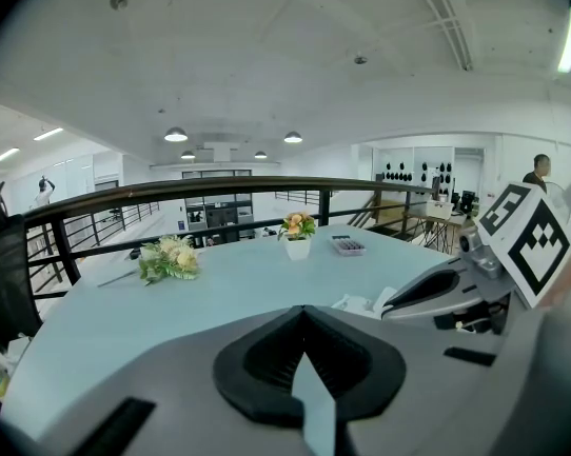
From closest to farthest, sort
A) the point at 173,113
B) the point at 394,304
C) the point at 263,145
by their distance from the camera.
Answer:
the point at 394,304
the point at 173,113
the point at 263,145

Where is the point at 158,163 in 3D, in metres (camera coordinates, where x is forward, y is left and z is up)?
(4.891, 4.762, 2.347)

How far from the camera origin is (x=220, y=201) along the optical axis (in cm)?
689.9

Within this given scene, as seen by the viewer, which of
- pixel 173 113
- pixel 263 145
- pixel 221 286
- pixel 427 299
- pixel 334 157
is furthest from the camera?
pixel 263 145

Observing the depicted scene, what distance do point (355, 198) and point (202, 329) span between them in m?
3.79

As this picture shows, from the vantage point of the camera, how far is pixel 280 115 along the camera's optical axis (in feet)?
13.49

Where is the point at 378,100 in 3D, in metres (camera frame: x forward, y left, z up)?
(2.508, -1.949, 2.763)

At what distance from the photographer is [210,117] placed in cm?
385.8

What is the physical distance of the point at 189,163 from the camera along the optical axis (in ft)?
17.80

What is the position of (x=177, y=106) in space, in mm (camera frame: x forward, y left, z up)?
(2983, 2736, 2960)

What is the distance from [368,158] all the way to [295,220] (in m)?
5.41

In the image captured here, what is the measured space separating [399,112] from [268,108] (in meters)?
3.34

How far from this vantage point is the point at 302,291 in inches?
12.91

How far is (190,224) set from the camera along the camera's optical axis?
6479 millimetres

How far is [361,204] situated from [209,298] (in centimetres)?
384.3

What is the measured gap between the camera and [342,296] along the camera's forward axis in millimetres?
300

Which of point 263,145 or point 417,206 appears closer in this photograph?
point 417,206

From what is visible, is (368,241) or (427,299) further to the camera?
(368,241)

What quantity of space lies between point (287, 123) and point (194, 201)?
490.1 cm

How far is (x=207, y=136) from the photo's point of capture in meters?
4.78

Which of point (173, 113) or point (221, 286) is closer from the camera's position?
point (221, 286)

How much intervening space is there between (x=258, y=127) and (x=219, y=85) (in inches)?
82.56

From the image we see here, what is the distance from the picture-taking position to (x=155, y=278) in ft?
1.13
